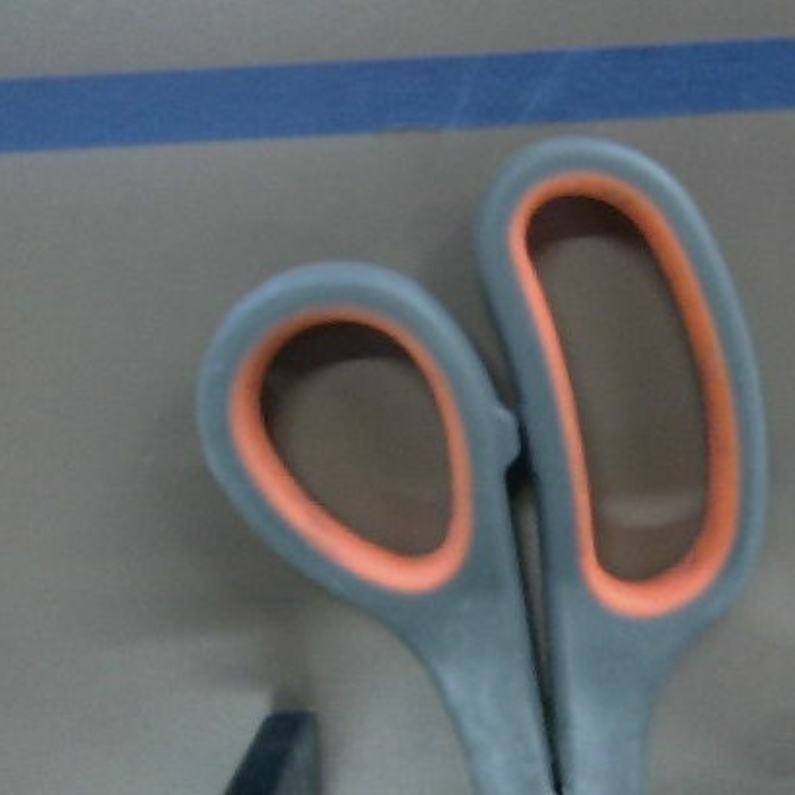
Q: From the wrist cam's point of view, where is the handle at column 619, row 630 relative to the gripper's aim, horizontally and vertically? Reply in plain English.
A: Aiming the tool tip at the handle at column 619, row 630 without moving forward requires 6 mm right and 28 mm up.
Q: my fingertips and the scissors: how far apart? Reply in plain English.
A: From the fingertips, the distance to the scissors comes to 23 mm.
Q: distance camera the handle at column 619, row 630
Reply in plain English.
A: The camera is separated from the handle at column 619, row 630 by 133 mm.
